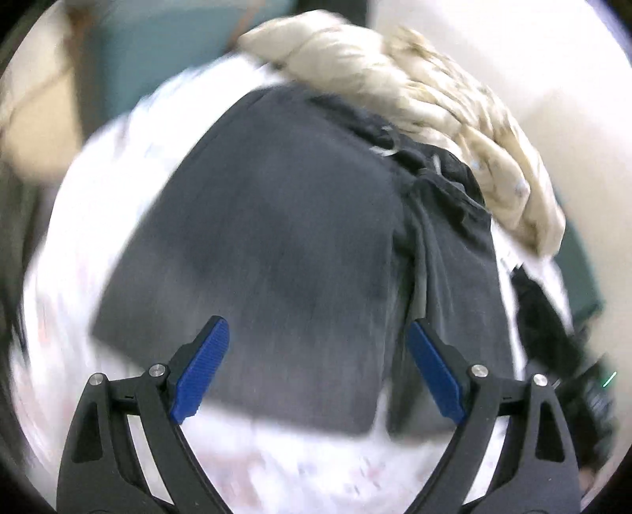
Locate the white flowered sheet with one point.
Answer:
(277,467)

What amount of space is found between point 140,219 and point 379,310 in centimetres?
24.7

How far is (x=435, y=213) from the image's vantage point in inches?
13.60

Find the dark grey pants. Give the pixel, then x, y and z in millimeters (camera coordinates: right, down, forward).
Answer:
(284,245), at (-31, -8, 229)

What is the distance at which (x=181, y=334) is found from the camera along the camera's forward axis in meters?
0.155

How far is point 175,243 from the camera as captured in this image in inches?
7.25

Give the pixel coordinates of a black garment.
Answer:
[541, 328]

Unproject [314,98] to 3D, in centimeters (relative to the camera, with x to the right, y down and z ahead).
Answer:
(-0.5, -25.8, 34.5)

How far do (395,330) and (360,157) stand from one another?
0.253 m

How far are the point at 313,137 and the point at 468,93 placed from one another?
0.566m

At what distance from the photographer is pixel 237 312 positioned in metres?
0.183

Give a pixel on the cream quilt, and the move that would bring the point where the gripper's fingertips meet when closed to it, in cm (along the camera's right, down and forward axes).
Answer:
[415, 95], offset (23.8, -41.8, 33.3)

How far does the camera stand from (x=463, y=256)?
0.334 meters

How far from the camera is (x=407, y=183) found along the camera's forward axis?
1.222 ft

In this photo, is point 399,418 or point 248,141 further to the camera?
point 248,141

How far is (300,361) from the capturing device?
185mm

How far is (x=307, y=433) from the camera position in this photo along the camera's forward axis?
0.162m

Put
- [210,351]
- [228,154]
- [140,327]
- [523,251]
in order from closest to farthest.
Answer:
[210,351]
[140,327]
[228,154]
[523,251]

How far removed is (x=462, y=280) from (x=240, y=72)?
52.5cm

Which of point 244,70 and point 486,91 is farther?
point 486,91

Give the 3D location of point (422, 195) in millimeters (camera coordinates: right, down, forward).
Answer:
(164, -92, 348)
